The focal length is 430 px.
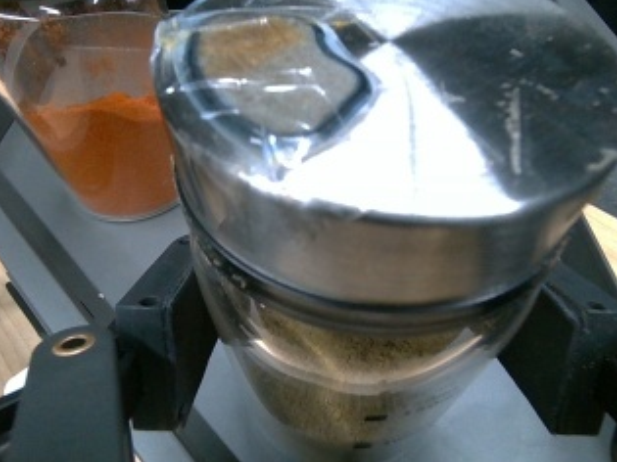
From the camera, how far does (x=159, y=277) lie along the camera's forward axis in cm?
7.7

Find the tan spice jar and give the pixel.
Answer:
[388, 237]

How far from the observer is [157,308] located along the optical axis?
6.9 cm

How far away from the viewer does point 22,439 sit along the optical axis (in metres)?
0.05

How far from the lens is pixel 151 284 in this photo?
7.5 cm

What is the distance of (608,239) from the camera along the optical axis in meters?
0.34

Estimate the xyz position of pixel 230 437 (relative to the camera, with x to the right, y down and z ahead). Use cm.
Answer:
(-2.4, 6.3, 13.0)

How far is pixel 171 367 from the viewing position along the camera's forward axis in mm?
72

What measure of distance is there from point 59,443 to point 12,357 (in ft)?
0.83

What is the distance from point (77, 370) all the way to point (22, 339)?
9.77 inches

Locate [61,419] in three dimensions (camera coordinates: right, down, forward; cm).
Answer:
(-3.0, 2.3, 5.2)

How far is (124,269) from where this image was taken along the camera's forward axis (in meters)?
0.17

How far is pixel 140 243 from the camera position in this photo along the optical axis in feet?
0.58

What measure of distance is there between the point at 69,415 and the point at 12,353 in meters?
0.25
